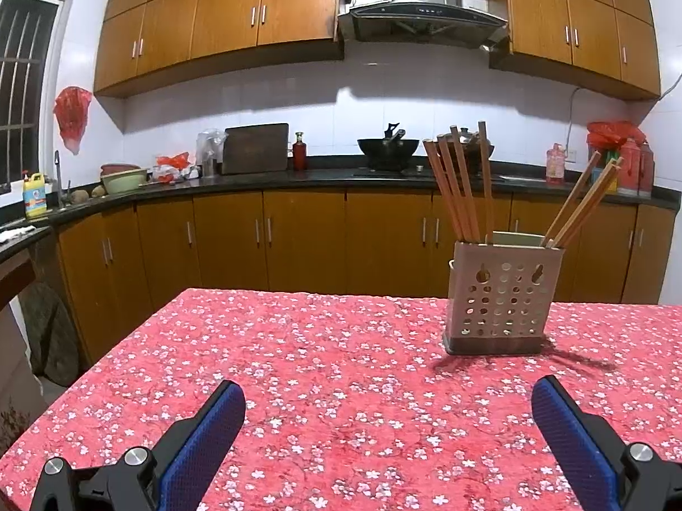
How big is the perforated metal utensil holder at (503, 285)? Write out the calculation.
Real size ≈ 15.7 cm
Edges: (497, 354), (509, 232)
Size in the image = √((509 - 497)² + (354 - 232)²) = 123 px
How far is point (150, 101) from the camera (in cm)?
173.9
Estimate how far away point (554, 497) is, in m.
0.212
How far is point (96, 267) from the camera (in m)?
1.150
